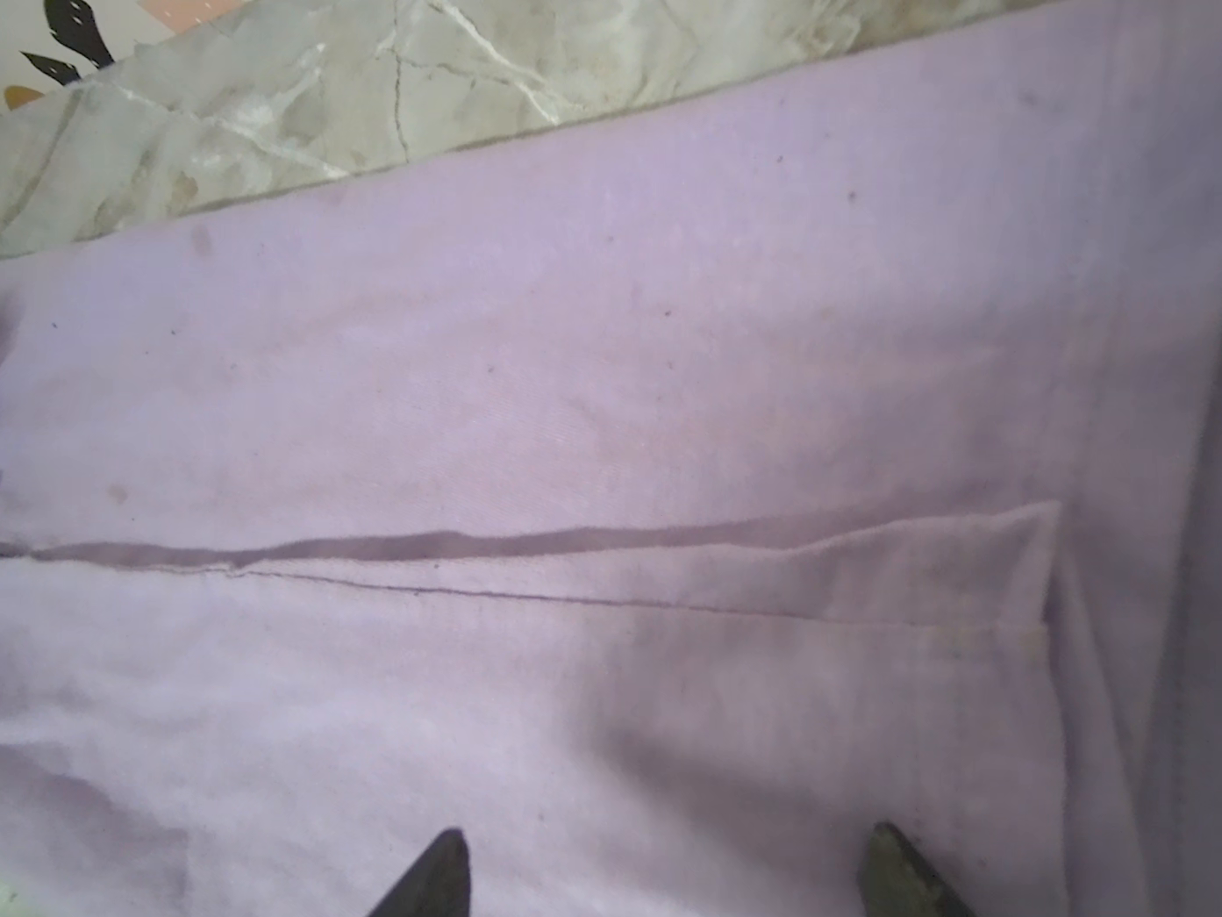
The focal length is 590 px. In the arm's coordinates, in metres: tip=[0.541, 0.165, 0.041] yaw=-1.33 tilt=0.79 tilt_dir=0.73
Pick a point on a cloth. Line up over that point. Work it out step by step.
Cloth: at (683, 488)
Going straight down, the gripper lands at: (696, 833)
Gap right in the image ≈ -0.002 m
Gap up in the image ≈ 0.060 m
Image right, in the arm's axes = (cos(yaw), sin(yaw)) = (cos(-1.33), sin(-1.33)) = (0.238, -0.971)
Image up, in the arm's axes = (-sin(yaw), cos(yaw)) = (0.971, 0.238)
Move = gap right * image right + gap up * image up = -0.002 * (0.238, -0.971) + 0.060 * (0.971, 0.238) = (0.058, 0.016) m
Target = tip + move = (0.541, 0.165) + (0.058, 0.016) = (0.599, 0.181) m
Distance to move = sqrt(0.058^2 + 0.016^2) = 0.060 m
Lined up already (within 0.02 m)? 0.060 >= 0.02, so no
